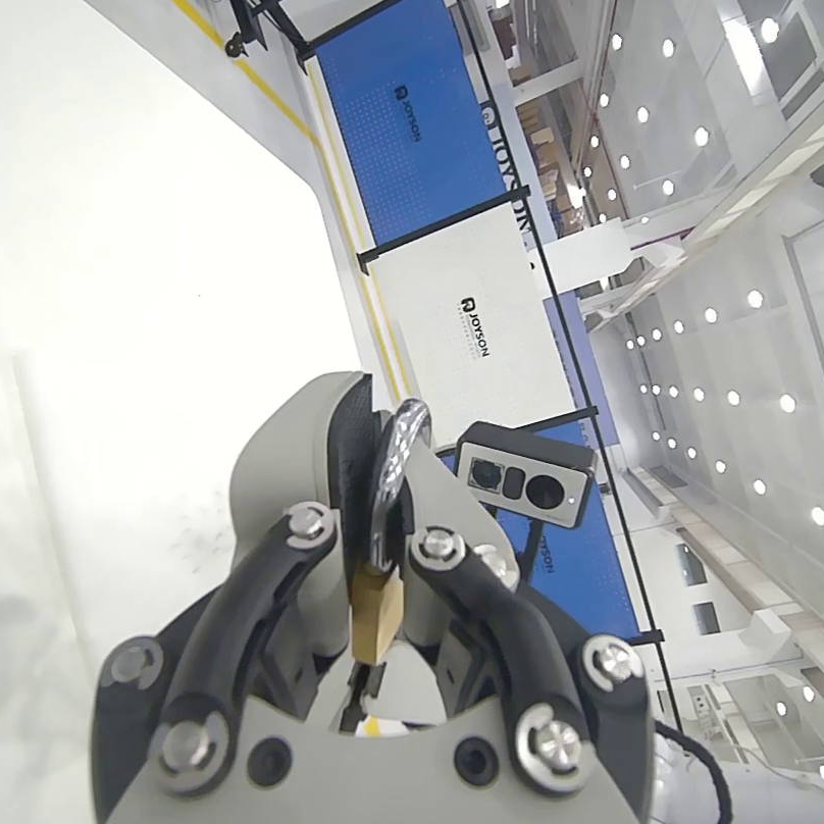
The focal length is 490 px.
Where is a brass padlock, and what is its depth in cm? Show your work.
Pixel: (374, 594)
Opposite edges: (376, 570), (376, 664)
Size in pixels = 664 − 570 = 94 px
True size ≈ 2.4 cm
Depth = focal length × true size / size in pixels = 490 × 2.4 / 94 = 12.5 cm
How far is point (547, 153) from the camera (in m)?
5.868
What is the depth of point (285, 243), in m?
0.574
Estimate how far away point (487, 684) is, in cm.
7.5
